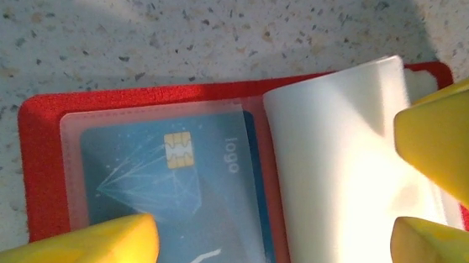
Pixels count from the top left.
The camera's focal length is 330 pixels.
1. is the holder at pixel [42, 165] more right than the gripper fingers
No
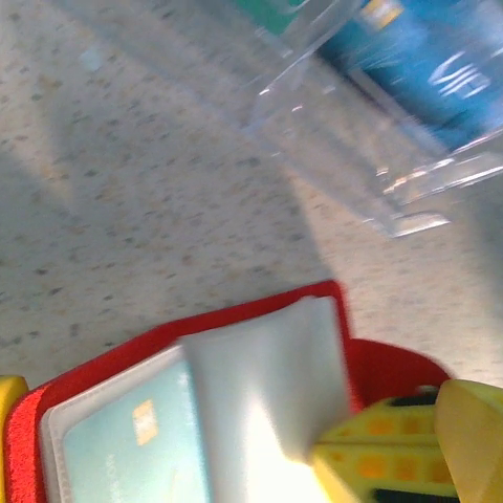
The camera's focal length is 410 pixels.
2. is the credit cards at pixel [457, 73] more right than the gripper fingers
Yes
